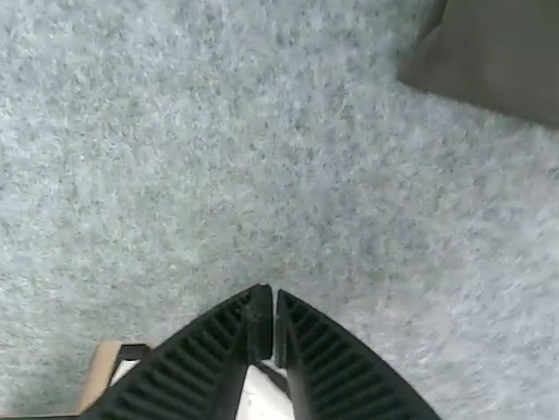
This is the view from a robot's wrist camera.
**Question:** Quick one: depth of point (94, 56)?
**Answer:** 0.190 meters

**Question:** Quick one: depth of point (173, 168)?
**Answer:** 0.207 meters

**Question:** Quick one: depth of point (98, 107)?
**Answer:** 0.199 meters

